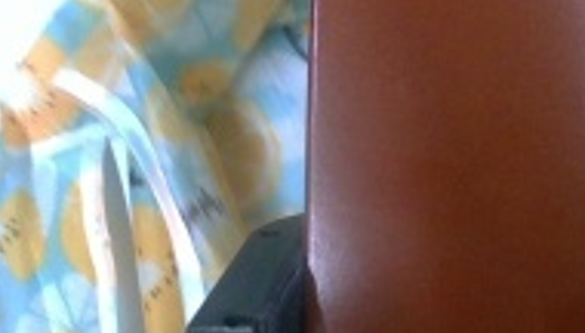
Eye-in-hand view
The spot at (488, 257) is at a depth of 74 mm.
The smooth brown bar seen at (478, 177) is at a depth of 77 mm.
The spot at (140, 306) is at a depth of 223 mm.
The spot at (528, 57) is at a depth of 79 mm.
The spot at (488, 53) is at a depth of 80 mm.
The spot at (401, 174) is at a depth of 78 mm.
